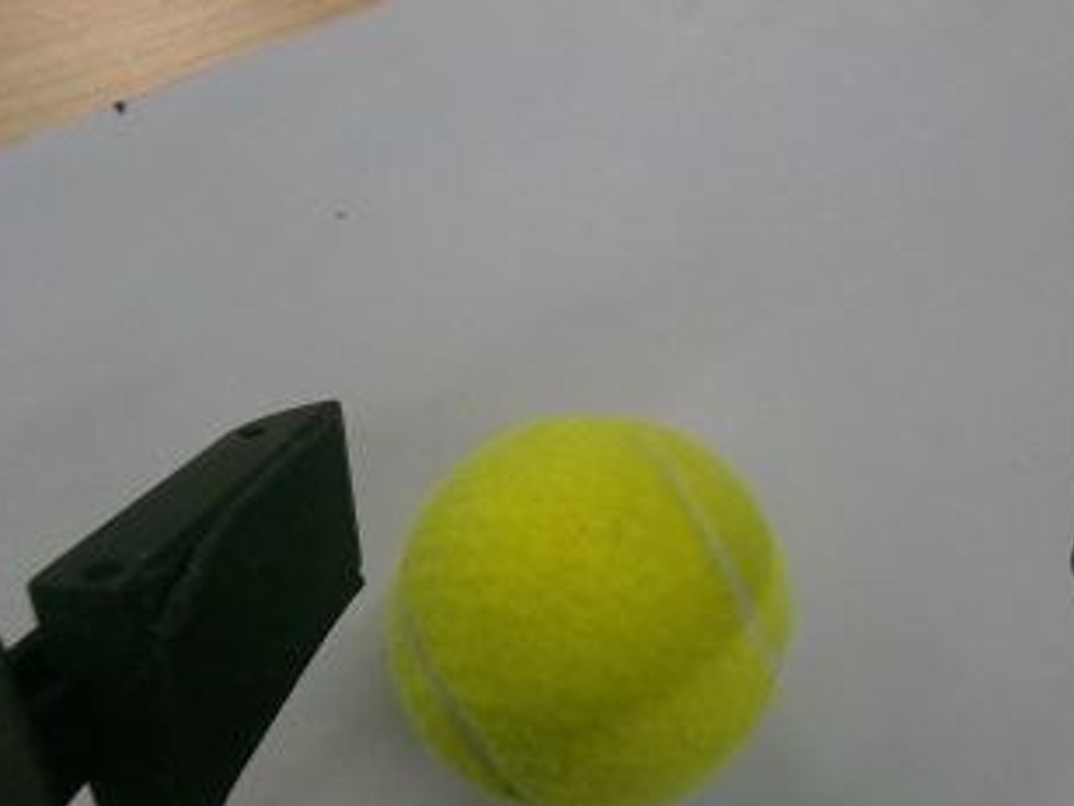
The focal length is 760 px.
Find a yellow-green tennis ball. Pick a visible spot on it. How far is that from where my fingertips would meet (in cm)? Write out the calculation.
Where the fingertips would meet: pixel (702, 432), depth ≈ 11.2 cm
Yellow-green tennis ball: pixel (591, 598), depth ≈ 10.3 cm
Forward = object depth - fingertip depth = 10.3 - 11.2 = -0.9 cm
Right of the fingertips ≈ -1.6 cm
Down from the fingertips ≈ 2.2 cm
Straight-line distance = sqrt(forward^2 + right^2 + down^2) = sqrt((-0.9)^2 + (-1.6)^2 + 2.2^2) = 2.9 cm
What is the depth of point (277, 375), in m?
0.166
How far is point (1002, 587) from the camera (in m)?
0.195
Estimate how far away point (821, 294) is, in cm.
21.2
